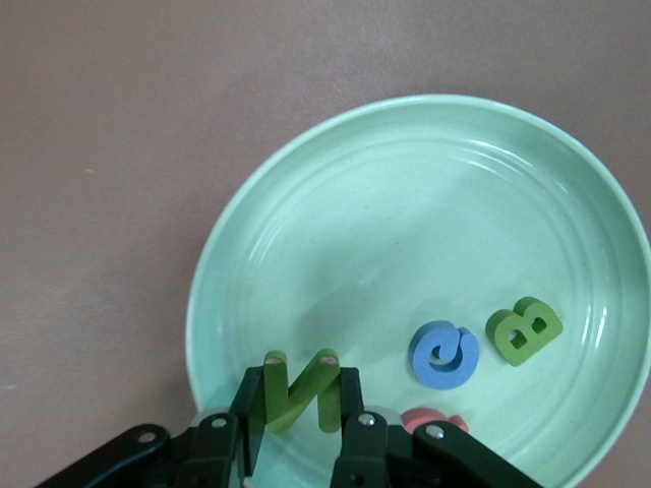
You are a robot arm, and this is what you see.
Does the point at 627,228 appear deeper in the image than the point at 20,460?
no
What's the spatial distance between the point at 478,314 and the point at 134,23, in cm? Reply in plain English.
Between the point at 478,314 and the point at 134,23, the distance is 19.7 centimeters.
Range to the point at 391,86, in cm? Reply in plain English.
The point at 391,86 lies at roughly 17.1 centimeters from the camera.
